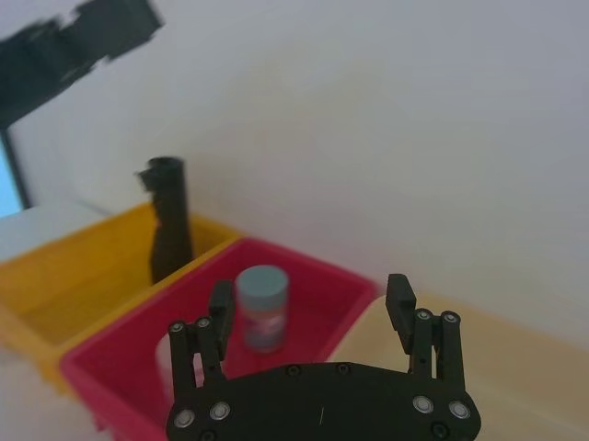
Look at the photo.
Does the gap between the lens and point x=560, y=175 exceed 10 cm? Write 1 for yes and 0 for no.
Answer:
1
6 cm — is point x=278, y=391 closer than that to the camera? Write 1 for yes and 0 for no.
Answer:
0
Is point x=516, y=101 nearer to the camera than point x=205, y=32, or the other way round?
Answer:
Point x=516, y=101
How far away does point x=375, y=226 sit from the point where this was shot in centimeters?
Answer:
Approximately 36 cm
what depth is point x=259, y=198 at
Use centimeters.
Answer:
Approximately 43 cm
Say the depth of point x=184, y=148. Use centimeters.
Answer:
Approximately 47 cm
